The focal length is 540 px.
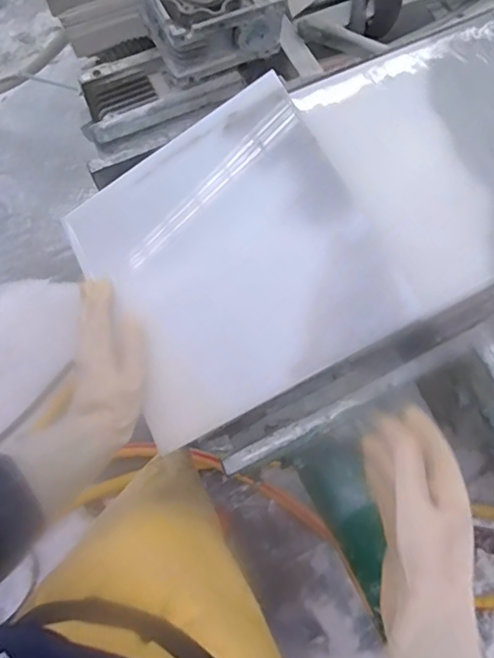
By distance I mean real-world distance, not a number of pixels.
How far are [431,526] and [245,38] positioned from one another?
0.543 m

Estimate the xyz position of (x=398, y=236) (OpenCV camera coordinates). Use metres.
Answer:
(0.161, -0.101, 0.566)

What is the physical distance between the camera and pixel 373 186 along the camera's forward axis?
56.6 cm

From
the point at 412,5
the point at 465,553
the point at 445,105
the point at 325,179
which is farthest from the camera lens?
the point at 412,5

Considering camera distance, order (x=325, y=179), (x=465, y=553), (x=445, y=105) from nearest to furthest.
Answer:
(x=465, y=553), (x=325, y=179), (x=445, y=105)

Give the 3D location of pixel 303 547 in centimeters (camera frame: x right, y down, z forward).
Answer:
(12.0, 46.0, 121.2)

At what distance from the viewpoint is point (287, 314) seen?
1.779ft

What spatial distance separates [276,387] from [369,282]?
13.7 cm

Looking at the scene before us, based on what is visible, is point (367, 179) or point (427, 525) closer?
point (427, 525)

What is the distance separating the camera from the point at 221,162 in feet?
1.884

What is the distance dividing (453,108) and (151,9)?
36.8 centimetres

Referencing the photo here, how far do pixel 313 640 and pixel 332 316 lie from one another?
0.880 m

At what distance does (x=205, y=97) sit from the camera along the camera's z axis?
0.643m

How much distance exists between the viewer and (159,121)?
639 mm

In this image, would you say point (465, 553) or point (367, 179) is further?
point (367, 179)

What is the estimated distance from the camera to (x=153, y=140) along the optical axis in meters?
0.644

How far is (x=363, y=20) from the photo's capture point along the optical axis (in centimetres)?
85.4

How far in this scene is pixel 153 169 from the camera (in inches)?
23.40

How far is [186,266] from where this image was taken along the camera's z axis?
1.894 feet

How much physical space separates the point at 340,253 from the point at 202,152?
195mm

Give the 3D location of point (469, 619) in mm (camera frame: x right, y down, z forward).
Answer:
(144, 185, 374)

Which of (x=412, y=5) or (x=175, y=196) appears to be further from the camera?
(x=412, y=5)

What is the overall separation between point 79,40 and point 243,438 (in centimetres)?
81.2
